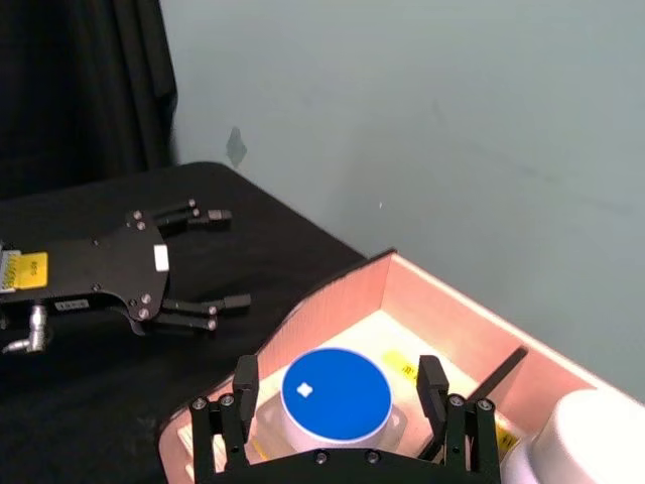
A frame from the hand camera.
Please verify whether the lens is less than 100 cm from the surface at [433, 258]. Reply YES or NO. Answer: YES
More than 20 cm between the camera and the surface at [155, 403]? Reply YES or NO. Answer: YES
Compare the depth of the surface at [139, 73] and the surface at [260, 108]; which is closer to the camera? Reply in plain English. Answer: The surface at [260, 108] sits closer.
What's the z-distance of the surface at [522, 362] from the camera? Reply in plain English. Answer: Around 22.9 cm.
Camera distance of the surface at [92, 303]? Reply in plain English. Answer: It's about 25.3 cm away.
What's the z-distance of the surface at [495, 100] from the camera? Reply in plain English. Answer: I'd say 34.6 cm.
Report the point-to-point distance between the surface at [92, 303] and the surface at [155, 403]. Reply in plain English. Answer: Best guess: 12.2 cm.
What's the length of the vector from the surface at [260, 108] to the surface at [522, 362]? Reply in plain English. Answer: Around 52.2 cm, point to point.
